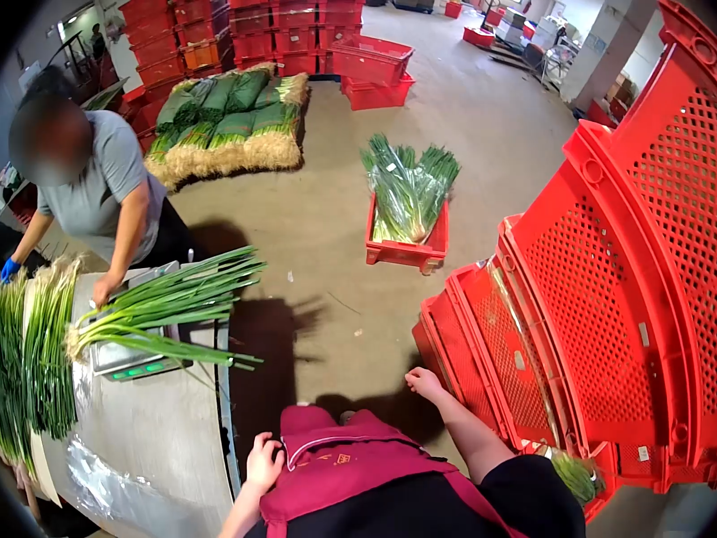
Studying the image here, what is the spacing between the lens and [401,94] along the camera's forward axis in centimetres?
226.4

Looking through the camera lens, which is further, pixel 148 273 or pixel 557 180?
pixel 148 273

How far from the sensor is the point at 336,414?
126.1 centimetres

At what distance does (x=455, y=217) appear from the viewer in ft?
6.409

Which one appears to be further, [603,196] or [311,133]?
[311,133]

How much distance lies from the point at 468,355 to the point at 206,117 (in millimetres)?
2227

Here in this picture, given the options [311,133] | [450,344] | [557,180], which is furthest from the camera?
[311,133]

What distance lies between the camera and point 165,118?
152.8 centimetres

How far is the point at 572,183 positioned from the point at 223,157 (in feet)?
6.156

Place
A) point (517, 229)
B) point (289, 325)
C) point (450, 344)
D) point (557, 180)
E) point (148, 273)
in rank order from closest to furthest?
1. point (557, 180)
2. point (517, 229)
3. point (148, 273)
4. point (450, 344)
5. point (289, 325)

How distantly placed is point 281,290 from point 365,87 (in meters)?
1.872

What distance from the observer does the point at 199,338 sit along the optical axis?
0.644 m

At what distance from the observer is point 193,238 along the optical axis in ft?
3.259

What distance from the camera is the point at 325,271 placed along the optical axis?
5.319 feet

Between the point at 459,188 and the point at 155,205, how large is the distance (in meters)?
2.169

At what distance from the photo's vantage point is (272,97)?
6.050 feet

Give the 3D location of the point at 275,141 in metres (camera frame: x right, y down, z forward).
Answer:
(-0.546, -0.818, 1.592)

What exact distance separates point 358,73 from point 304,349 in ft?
7.240

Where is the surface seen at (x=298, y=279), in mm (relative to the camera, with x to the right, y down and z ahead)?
(-349, 60, 1581)

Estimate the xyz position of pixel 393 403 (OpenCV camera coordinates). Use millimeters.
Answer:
(176, 701, 1306)

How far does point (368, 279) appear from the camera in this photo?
63.15 inches

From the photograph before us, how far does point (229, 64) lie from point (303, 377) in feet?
10.223
